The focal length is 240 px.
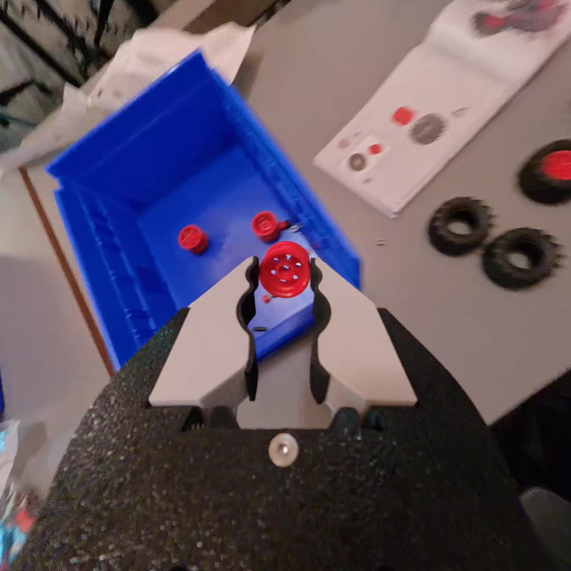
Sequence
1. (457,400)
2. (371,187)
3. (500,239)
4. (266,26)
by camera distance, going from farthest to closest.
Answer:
(266,26) > (371,187) > (500,239) > (457,400)

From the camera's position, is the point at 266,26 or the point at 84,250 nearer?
the point at 84,250

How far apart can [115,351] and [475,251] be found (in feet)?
1.173

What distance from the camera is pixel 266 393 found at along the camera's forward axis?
270 millimetres

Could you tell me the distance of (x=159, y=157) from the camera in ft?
1.011

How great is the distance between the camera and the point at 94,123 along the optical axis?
1.241 ft

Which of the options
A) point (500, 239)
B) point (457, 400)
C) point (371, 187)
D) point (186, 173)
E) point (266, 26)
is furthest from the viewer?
point (266, 26)

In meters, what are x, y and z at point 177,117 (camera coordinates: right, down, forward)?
(-0.127, -0.199, 0.283)

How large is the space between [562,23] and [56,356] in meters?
0.752

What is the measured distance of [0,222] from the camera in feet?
1.348

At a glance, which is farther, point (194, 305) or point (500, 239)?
point (500, 239)

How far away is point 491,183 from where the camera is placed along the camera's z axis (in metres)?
0.260

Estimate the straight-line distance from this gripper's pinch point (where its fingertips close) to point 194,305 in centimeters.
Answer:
7.1

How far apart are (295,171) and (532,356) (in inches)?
10.88

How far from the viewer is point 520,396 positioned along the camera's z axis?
221 millimetres

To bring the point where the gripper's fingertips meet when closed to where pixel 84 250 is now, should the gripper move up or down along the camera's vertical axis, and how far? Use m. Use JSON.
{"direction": "up", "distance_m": 0.020}

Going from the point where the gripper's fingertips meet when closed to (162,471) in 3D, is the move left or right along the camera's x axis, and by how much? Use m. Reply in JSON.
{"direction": "left", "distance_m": 0.024}

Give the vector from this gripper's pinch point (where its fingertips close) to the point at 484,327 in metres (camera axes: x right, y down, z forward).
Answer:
(0.197, 0.056, 0.084)

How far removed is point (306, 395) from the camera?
26.1cm

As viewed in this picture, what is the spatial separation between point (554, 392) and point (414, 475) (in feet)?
1.087

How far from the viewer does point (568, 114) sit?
0.837ft

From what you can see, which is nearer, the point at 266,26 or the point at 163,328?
the point at 163,328

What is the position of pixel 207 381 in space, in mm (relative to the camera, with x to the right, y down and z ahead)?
(-22, 27, 67)

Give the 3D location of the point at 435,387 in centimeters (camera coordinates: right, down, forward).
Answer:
(4.2, 2.8, 6.7)

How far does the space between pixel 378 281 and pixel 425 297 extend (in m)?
0.049

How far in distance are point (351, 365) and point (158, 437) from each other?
5.4cm

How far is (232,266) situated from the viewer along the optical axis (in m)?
0.304
